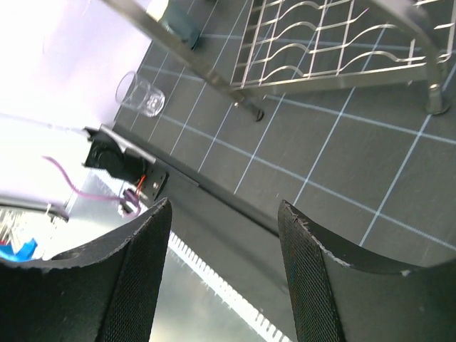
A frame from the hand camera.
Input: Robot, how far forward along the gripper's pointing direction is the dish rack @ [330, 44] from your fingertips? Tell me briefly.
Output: Something like 35.8cm.
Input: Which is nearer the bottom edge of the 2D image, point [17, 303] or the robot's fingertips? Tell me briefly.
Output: Point [17, 303] is nearer the bottom of the 2D image than the robot's fingertips.
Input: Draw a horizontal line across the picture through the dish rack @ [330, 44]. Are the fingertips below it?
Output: Yes.
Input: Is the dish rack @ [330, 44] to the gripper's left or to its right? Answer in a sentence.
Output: For the dish rack @ [330, 44], it's right.
